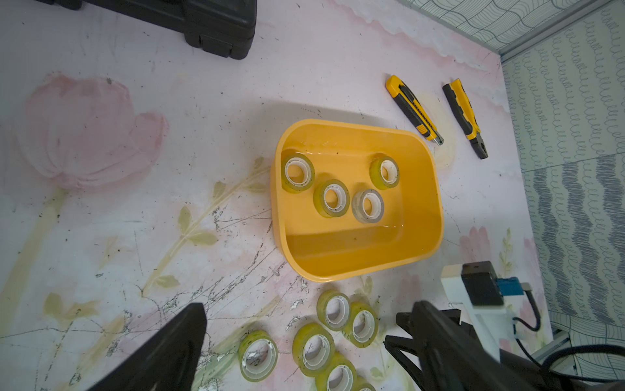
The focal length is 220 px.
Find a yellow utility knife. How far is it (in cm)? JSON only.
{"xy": [404, 98], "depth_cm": 38.9}
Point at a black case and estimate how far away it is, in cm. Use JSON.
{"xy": [215, 25], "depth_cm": 22.9}
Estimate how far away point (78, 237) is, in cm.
19.5
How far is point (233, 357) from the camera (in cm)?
23.2
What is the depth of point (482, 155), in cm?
47.8
